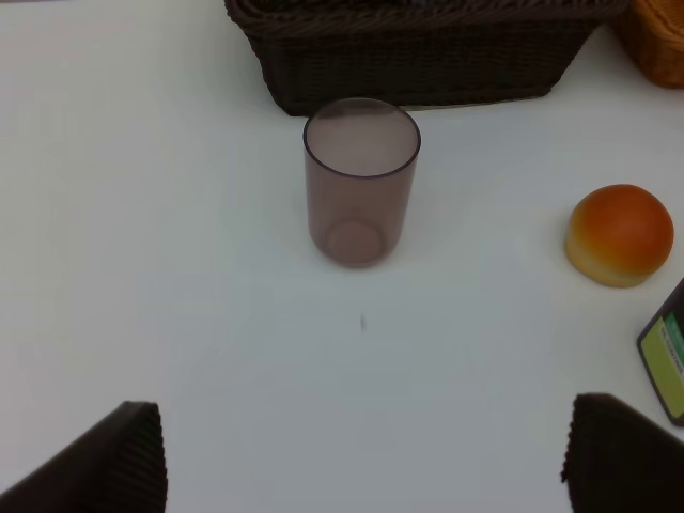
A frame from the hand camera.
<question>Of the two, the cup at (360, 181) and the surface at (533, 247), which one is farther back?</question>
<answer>surface at (533, 247)</answer>
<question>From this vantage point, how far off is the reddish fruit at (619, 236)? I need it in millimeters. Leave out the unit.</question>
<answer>404</answer>
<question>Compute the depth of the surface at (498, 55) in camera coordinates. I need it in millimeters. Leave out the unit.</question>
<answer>490</answer>
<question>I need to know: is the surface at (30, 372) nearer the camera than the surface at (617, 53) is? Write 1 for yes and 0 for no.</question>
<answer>1</answer>
